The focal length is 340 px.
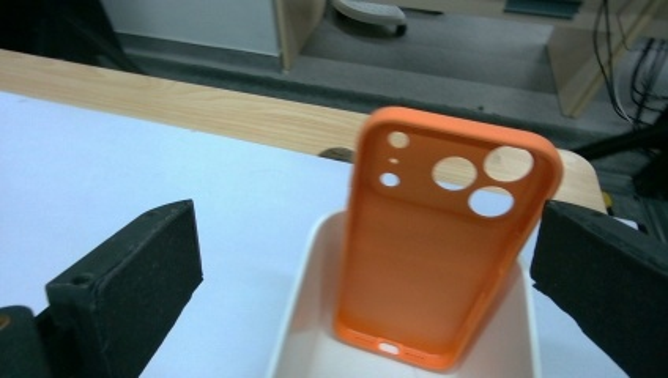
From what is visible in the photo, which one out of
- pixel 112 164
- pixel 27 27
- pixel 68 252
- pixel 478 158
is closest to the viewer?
pixel 478 158

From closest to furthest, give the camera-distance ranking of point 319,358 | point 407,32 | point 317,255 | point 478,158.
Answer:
point 478,158 → point 317,255 → point 319,358 → point 407,32

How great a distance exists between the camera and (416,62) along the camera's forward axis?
1506 mm

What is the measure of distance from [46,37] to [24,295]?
55.79 inches

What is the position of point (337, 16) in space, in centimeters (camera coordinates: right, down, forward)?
(2.4, -89.9, 178.2)

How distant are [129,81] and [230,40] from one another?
3.727ft

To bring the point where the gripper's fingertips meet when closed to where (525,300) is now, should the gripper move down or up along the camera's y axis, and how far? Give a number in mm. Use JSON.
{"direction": "down", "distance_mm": 40}

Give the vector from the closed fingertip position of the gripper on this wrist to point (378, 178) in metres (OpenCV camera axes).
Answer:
(0.011, -0.011, 0.034)

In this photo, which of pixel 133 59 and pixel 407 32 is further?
pixel 407 32

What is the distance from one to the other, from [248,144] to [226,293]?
0.150 m

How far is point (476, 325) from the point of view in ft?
0.577

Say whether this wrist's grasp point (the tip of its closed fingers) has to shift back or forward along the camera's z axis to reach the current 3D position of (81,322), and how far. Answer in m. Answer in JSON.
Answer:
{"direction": "back", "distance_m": 0.059}

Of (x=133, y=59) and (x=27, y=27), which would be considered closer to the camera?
(x=27, y=27)

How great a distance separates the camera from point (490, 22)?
5.716ft

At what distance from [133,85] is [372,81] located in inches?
44.44

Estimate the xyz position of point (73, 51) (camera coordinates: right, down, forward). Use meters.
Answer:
(-1.011, -0.534, 1.320)

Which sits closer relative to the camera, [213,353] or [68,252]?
[213,353]

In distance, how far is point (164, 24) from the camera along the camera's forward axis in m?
1.465

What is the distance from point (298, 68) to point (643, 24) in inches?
45.85

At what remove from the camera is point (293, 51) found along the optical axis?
4.887 ft

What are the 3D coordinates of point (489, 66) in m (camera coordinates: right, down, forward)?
(0.682, -0.532, 1.491)

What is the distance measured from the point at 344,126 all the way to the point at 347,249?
0.226 meters

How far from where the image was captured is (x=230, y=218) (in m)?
0.277

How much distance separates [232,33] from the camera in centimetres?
141.5

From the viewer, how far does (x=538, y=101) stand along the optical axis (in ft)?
4.408

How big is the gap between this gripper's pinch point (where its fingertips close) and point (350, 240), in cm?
6.1

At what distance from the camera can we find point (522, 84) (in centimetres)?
141.1
